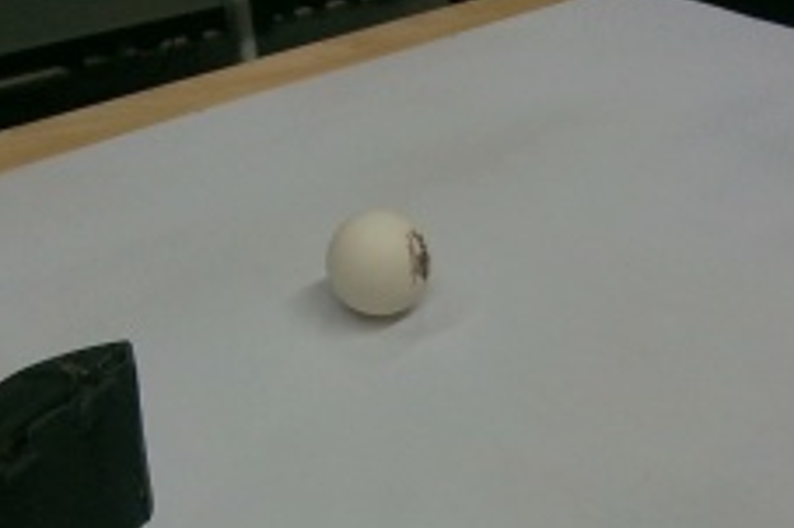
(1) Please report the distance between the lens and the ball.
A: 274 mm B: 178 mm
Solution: A
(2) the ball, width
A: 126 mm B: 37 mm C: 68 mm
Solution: B
